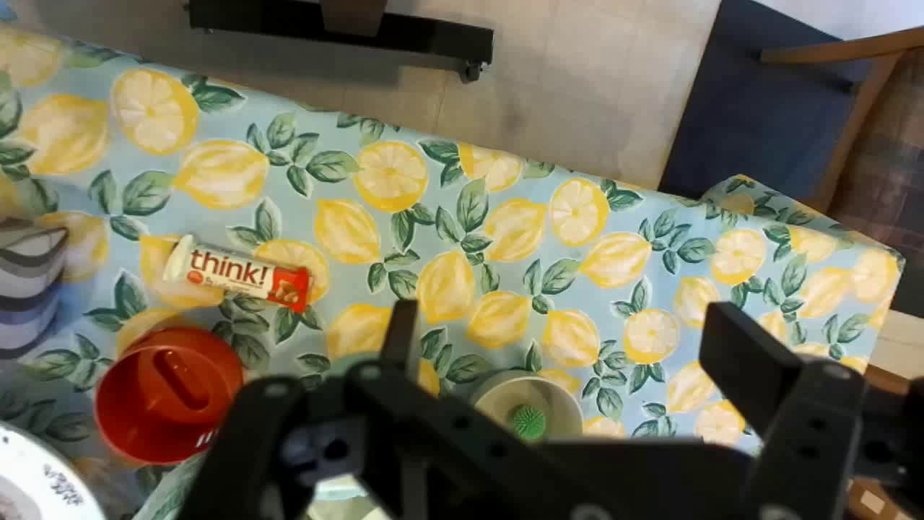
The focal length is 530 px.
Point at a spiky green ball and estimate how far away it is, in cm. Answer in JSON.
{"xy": [528, 417], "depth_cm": 62.6}
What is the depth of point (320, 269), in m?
0.568
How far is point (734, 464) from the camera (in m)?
0.091
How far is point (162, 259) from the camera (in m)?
0.532
